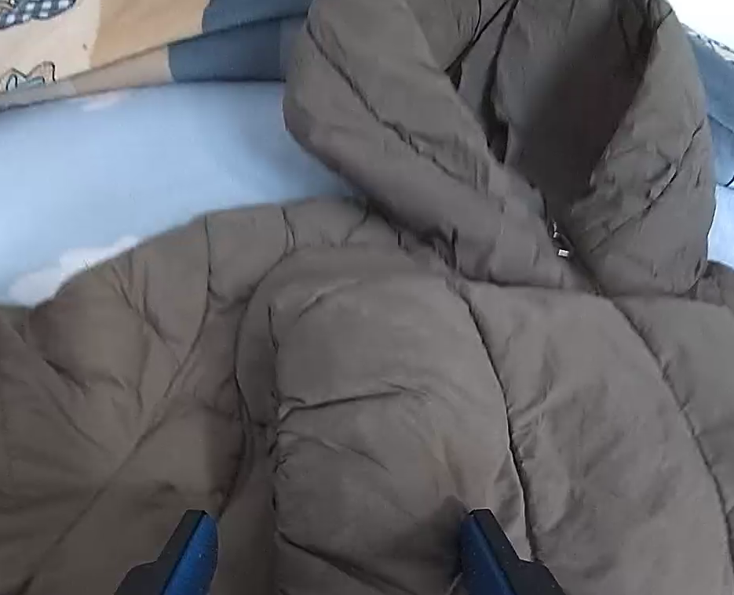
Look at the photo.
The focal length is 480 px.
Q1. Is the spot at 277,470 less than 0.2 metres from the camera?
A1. Yep

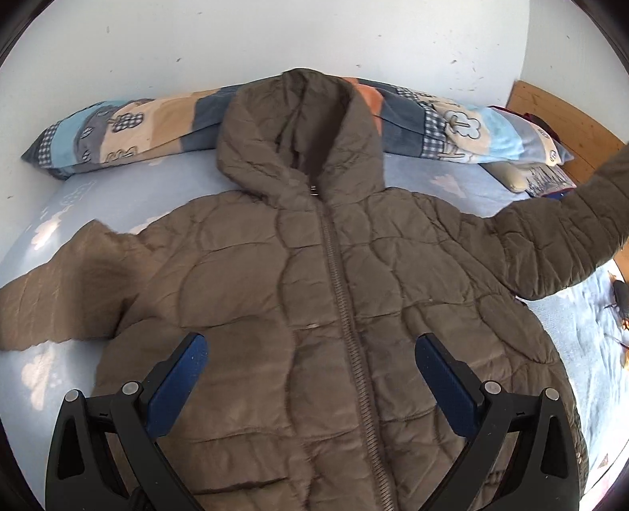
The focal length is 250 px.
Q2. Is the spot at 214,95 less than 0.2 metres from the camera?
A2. Nope

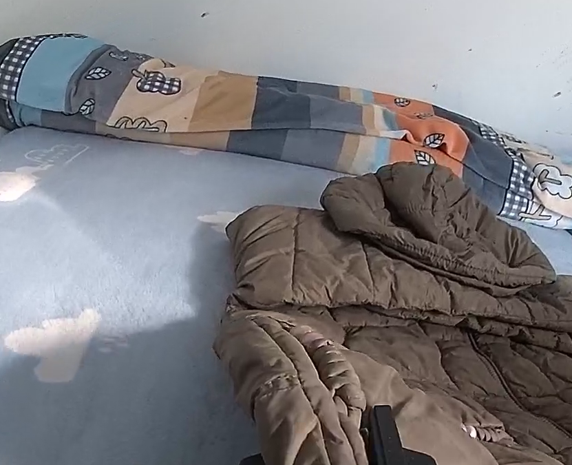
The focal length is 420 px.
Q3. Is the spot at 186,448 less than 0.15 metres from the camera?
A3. Nope

